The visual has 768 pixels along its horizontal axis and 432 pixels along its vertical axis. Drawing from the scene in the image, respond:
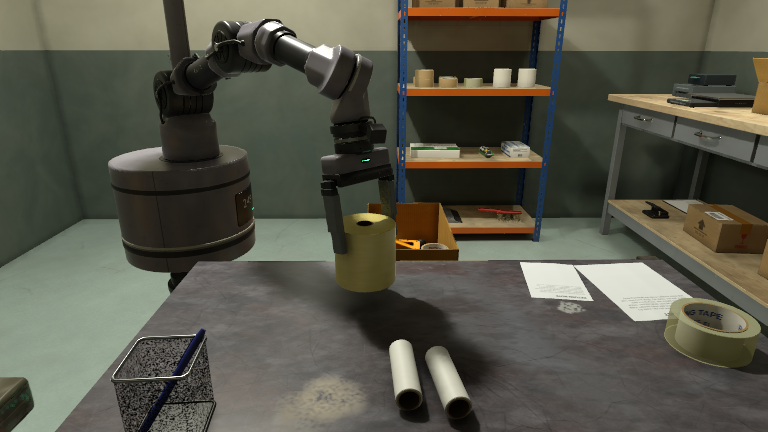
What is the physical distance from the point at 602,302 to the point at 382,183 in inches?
17.07

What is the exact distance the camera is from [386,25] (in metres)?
3.017

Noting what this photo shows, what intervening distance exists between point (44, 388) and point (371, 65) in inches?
70.30

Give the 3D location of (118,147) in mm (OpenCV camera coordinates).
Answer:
(-1816, -469, 3251)

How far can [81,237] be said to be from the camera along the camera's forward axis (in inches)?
121.78

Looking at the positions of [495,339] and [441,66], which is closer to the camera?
[495,339]

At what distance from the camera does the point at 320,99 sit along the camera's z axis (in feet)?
10.374

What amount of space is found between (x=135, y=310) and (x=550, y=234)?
97.39 inches

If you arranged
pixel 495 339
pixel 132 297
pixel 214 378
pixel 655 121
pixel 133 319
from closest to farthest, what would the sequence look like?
pixel 214 378 < pixel 495 339 < pixel 133 319 < pixel 132 297 < pixel 655 121

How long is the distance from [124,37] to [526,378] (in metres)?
3.302

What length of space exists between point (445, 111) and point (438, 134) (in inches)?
6.30

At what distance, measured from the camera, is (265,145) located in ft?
10.694

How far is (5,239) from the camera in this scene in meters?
2.705

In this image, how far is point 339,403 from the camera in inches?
23.19

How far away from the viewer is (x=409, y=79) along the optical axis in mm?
3127

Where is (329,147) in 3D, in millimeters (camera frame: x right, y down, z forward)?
(-375, -471, 3270)

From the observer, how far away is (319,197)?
3.389 m

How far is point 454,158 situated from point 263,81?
4.421 feet

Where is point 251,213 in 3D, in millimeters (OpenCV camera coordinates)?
(-366, -7, 1314)

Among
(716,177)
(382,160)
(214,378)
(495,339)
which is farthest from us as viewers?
(716,177)

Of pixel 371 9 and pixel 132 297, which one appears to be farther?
pixel 371 9

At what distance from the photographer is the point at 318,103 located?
3170 mm
